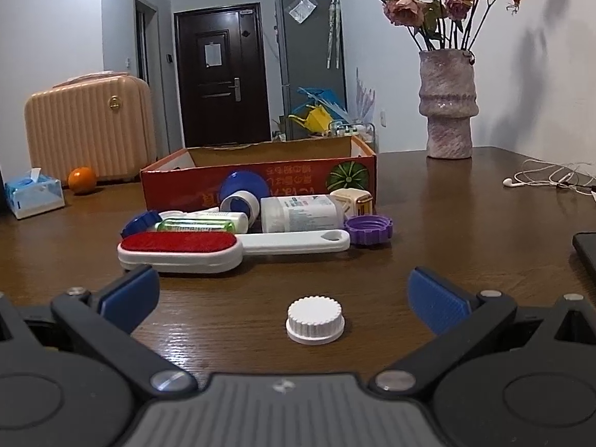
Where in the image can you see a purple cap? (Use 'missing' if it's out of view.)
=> [370, 228]
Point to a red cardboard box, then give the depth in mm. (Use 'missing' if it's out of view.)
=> [290, 180], 506 mm
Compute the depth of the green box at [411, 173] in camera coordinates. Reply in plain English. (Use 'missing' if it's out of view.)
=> missing
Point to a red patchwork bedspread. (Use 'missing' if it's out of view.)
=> missing
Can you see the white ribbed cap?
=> yes
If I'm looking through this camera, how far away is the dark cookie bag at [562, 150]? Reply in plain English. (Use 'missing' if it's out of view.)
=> missing
